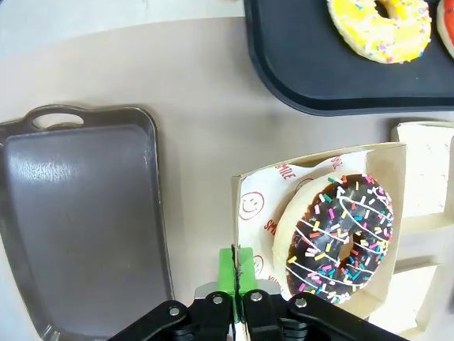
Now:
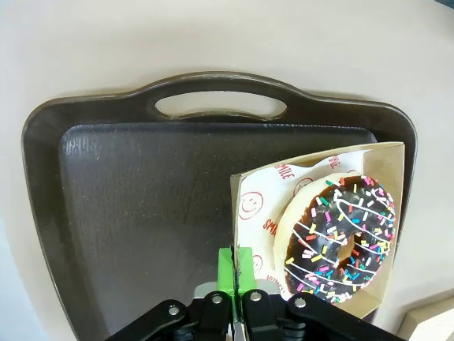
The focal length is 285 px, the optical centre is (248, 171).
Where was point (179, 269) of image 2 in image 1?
[53, 215]
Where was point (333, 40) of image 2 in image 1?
[114, 74]
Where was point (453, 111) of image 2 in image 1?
[220, 100]
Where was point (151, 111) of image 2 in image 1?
[33, 127]
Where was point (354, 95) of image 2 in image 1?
[127, 105]
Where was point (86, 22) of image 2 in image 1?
[12, 84]
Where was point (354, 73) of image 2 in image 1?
[127, 90]
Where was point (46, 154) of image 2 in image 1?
out of view
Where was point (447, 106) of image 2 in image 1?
[211, 98]
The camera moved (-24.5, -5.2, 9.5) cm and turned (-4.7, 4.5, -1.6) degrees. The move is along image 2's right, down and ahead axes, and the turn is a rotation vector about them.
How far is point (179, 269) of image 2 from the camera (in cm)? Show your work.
Same point in image 1: (53, 215)
Lens distortion: too large to triangulate
Depth by eye ≈ 21.8 cm
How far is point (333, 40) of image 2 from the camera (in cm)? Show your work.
Same point in image 1: (114, 74)
Lens distortion: too large to triangulate
Depth by eye ≈ 18.6 cm
